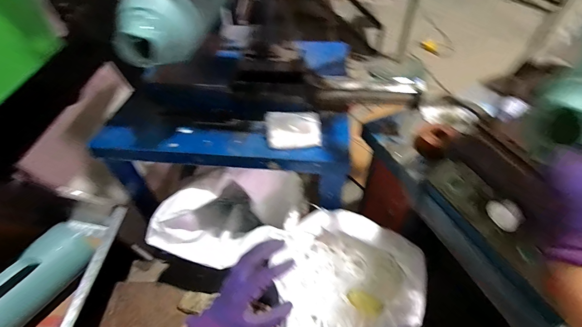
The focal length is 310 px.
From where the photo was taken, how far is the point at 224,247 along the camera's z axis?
36.79 inches

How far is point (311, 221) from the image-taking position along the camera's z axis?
813mm

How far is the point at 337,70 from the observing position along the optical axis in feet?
3.319

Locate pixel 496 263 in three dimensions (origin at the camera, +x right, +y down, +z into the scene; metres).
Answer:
(0.404, 0.197, 0.600)

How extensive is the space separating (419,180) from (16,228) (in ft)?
3.561

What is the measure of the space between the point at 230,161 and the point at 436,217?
50.8 cm

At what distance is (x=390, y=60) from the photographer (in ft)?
7.177

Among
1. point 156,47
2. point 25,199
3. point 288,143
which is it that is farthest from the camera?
point 25,199

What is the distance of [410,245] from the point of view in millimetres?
733

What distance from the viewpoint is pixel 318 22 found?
2.162 meters

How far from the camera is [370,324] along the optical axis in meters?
0.668

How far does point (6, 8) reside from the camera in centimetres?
56.7

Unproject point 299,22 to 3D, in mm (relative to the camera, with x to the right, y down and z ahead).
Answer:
(57, -962, 2085)

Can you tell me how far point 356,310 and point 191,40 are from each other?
70.3 centimetres

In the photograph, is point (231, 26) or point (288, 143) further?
point (231, 26)

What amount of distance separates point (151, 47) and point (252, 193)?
47.0 centimetres

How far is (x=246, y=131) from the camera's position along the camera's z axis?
79.3 cm

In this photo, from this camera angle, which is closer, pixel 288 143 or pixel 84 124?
pixel 288 143

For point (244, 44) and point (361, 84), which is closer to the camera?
point (361, 84)

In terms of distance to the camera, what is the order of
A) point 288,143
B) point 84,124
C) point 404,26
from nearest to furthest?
point 288,143, point 84,124, point 404,26

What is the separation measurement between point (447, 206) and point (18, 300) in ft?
3.327

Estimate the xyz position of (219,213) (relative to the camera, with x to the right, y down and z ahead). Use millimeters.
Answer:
(-296, 206, 1257)

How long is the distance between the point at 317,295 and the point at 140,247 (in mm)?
786
